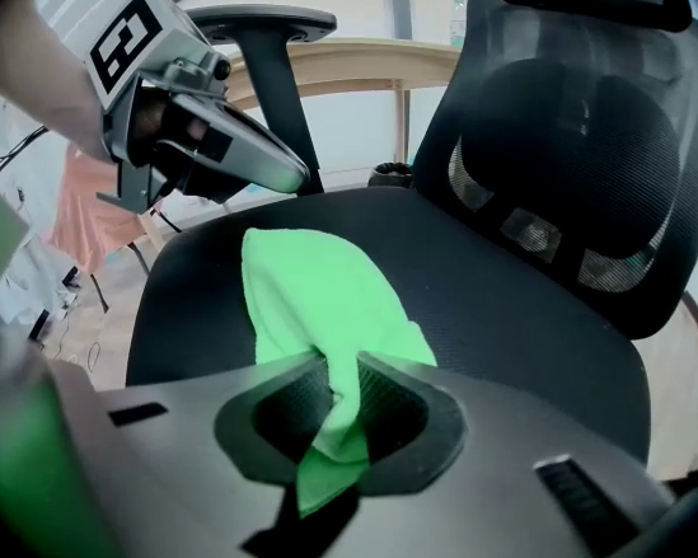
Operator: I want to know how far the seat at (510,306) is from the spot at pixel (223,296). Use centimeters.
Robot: 25.3 centimeters
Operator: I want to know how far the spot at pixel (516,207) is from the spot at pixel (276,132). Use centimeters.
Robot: 38.9 centimeters
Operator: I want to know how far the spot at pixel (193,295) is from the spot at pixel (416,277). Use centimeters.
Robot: 19.9 centimeters
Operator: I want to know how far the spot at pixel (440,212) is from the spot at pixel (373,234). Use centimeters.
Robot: 13.3 centimeters
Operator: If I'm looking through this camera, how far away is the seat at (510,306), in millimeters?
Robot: 149 millimeters
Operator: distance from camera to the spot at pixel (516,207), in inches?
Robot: 9.7 inches
